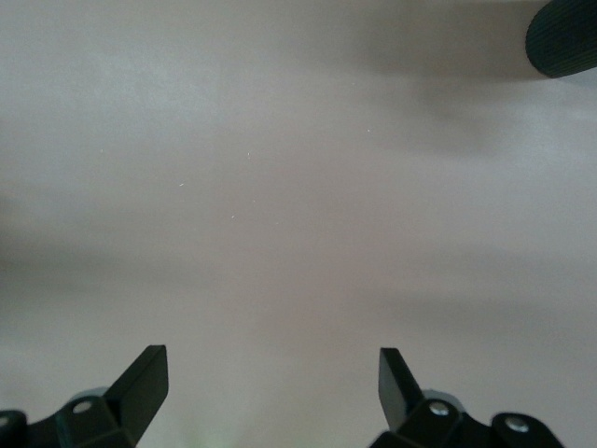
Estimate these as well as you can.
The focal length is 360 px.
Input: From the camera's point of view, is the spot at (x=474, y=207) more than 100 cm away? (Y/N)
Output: N
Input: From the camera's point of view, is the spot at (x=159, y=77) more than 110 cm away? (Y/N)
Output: N
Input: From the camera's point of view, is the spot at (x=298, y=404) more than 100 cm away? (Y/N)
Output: N
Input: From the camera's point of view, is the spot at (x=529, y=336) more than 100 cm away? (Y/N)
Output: N
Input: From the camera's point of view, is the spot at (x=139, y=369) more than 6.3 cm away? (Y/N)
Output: Y
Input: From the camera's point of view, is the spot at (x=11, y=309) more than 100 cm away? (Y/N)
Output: N
